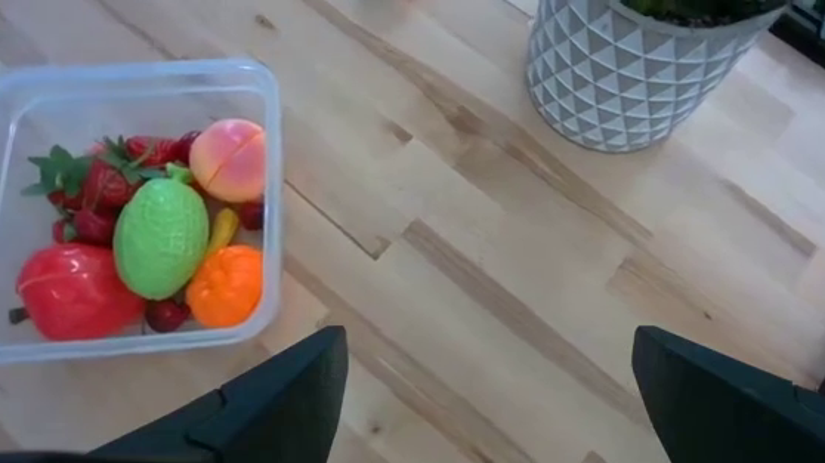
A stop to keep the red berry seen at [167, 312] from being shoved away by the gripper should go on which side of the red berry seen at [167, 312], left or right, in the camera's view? Left
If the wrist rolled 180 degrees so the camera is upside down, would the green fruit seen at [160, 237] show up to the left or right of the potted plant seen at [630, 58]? Right
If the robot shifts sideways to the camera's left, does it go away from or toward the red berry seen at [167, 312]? Toward
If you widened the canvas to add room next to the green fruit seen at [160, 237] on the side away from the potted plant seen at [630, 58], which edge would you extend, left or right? Left
